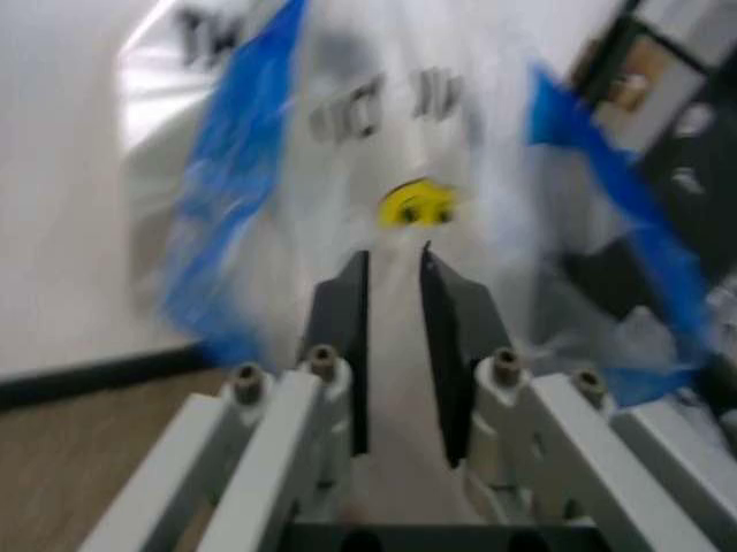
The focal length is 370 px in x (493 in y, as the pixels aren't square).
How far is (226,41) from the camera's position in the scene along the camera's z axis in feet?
1.034

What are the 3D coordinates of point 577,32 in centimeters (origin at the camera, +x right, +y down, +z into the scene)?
(32.8, -28.7, 57.3)

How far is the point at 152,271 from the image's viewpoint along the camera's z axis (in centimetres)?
39.2

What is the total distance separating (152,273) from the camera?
1.289ft

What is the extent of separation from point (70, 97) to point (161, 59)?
93mm

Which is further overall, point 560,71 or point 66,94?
point 560,71

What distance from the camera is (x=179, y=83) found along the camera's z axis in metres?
0.314

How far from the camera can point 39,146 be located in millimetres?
332

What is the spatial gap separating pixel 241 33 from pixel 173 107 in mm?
75

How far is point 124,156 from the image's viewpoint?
31.7 cm

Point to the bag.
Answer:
[415, 207]

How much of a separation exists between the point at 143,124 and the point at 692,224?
2.581 ft

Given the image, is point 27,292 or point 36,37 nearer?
point 36,37

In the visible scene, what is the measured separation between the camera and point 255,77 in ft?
0.782

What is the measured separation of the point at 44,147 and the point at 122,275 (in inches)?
5.52

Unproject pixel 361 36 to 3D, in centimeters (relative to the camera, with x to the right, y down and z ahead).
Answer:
(-0.5, -18.3, 37.3)

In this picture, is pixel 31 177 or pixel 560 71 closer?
pixel 31 177

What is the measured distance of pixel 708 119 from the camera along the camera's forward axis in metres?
0.597
